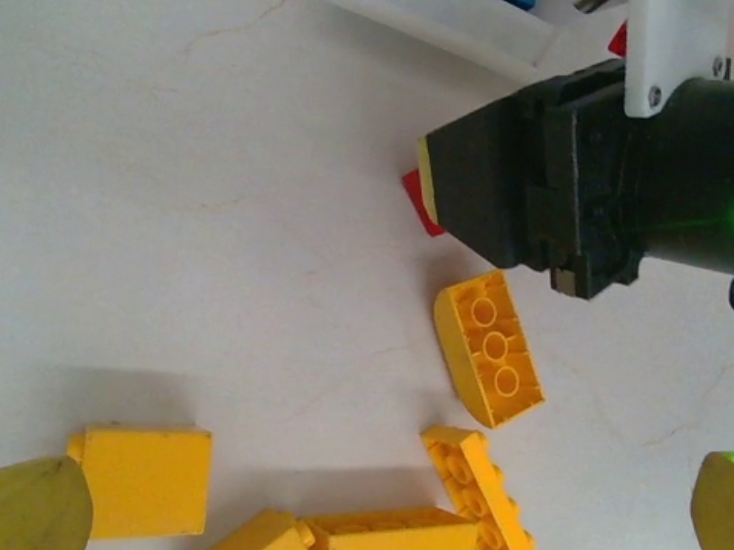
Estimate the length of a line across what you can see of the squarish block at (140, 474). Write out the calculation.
Real size ≈ 3.3 cm
Edge pixels: (140, 427), (140, 536)
Size in pixels = 536 − 427 = 109 px
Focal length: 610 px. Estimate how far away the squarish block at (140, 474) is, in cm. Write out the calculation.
Depth = focal length × real size ÷ size in pixels = 610 × 3.3 ÷ 109 = 18.5 cm
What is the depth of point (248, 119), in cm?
25.3
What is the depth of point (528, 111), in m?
0.187
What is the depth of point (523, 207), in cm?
20.7
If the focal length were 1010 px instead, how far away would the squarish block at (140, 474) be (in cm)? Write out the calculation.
Depth = focal length × real size ÷ size in pixels = 1010 × 3.3 ÷ 109 = 30.6 cm
